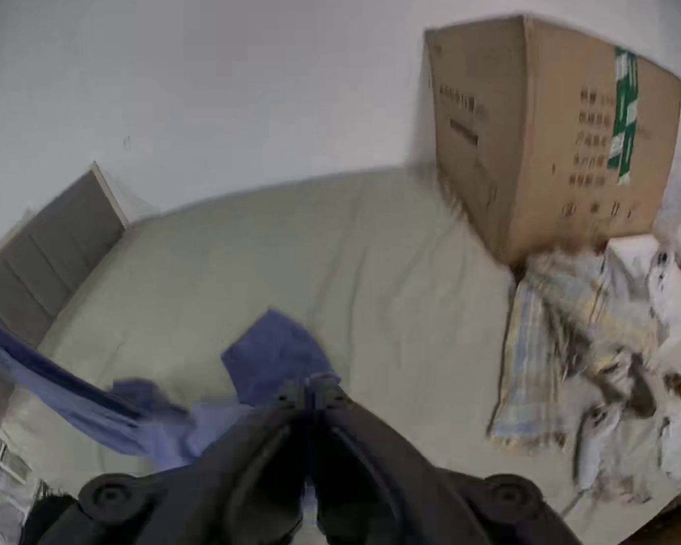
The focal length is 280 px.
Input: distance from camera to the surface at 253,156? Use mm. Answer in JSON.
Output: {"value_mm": 1005}
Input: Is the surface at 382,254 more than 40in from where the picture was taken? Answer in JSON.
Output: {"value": false}
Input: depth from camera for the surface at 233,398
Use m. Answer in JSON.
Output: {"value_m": 0.438}
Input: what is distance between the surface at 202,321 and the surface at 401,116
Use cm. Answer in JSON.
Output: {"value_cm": 92.2}
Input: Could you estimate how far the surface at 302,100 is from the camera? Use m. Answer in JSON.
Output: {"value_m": 0.863}
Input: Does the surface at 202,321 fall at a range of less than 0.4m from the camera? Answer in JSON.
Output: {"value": false}
